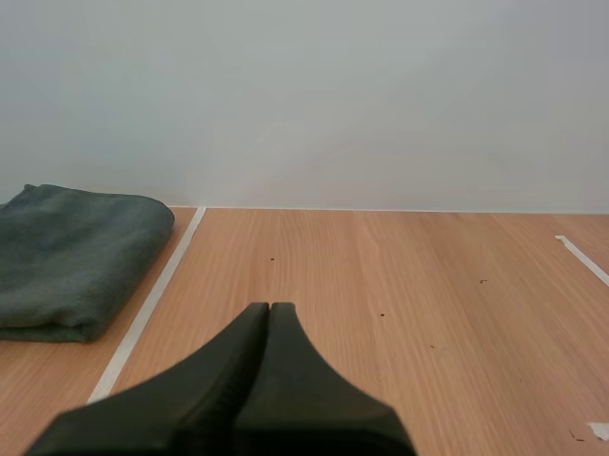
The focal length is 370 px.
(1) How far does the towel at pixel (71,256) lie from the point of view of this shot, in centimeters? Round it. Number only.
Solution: 34
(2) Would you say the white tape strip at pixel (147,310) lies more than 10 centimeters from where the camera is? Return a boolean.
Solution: true
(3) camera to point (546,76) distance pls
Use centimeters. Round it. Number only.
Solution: 41
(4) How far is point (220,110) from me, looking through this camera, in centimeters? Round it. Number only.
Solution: 43
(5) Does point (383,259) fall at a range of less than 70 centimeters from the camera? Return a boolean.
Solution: true
